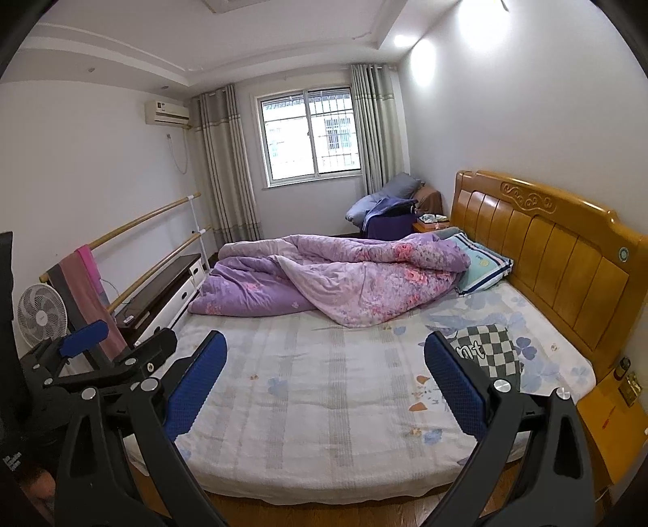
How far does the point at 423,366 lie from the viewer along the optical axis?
2.829 ft

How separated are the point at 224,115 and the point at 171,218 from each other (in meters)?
1.540

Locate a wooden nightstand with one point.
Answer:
(608, 414)

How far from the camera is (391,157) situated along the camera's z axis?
308.1 cm

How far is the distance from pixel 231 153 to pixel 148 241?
5.331 feet

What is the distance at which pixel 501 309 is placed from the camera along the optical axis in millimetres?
1032

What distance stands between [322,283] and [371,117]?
2637 millimetres

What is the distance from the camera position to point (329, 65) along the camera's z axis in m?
2.533

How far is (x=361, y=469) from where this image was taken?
20.91 inches

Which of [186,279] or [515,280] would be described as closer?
[515,280]

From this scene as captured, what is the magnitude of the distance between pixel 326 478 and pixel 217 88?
389.3 centimetres

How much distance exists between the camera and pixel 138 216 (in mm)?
1940

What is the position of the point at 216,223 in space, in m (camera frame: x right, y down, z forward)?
(-1.593, -0.629, 3.400)

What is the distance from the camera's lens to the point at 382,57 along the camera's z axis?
230.0cm

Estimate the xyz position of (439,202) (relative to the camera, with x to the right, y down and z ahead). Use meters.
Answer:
(1.224, -0.691, 2.435)

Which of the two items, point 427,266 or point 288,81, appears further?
point 288,81

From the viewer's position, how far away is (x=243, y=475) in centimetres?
51.3
